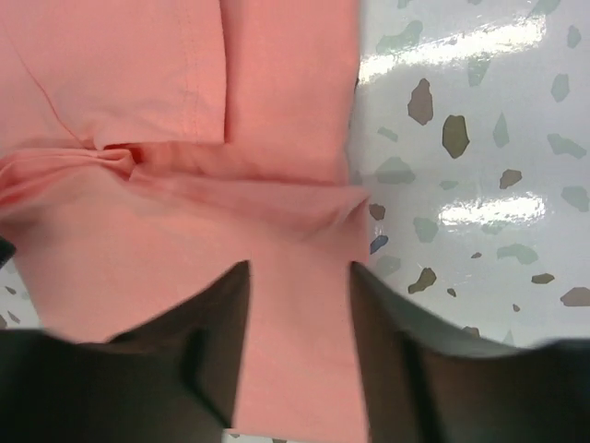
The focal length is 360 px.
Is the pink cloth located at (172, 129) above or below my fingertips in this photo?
above
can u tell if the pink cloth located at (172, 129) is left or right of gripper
left
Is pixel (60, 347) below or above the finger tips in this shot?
below
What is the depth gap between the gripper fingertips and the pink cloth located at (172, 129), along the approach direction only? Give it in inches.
3.6
